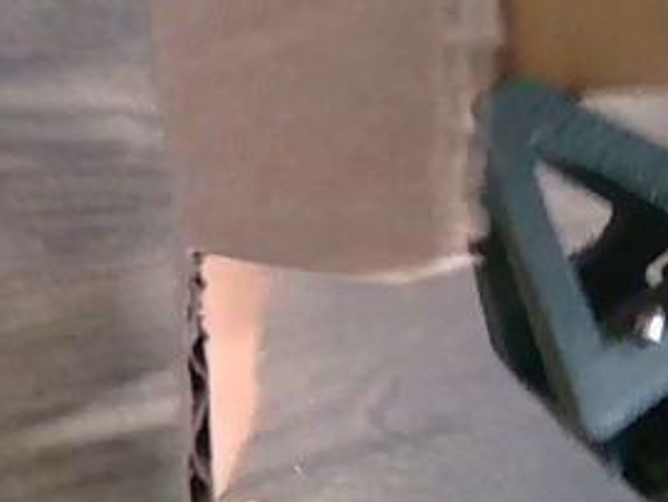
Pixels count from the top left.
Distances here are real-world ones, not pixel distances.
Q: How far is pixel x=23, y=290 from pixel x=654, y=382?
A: about 7.2 inches
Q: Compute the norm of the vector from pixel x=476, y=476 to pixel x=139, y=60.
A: about 8.6 inches
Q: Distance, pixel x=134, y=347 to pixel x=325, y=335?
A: about 3.3 inches
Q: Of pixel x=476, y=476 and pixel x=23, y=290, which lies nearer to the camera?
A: pixel x=23, y=290
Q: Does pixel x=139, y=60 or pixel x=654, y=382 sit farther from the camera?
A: pixel x=139, y=60
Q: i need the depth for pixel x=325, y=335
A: about 14.6 inches
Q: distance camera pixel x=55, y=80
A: about 12.5 inches
